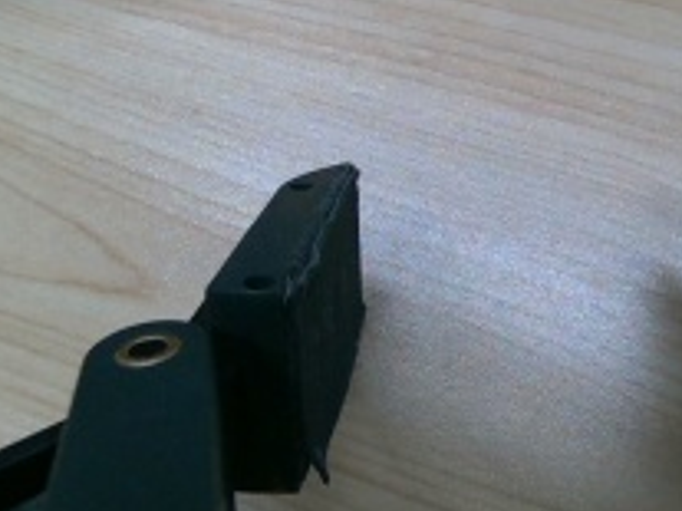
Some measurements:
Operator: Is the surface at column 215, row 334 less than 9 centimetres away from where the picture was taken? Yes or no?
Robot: Yes.
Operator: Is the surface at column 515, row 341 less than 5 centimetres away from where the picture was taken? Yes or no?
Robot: No.
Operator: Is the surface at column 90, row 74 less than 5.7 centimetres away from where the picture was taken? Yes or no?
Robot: No.
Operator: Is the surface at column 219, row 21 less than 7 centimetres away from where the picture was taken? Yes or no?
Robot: No.
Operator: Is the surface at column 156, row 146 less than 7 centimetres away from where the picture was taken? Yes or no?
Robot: No.
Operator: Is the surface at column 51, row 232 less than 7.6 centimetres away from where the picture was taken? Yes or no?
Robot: No.
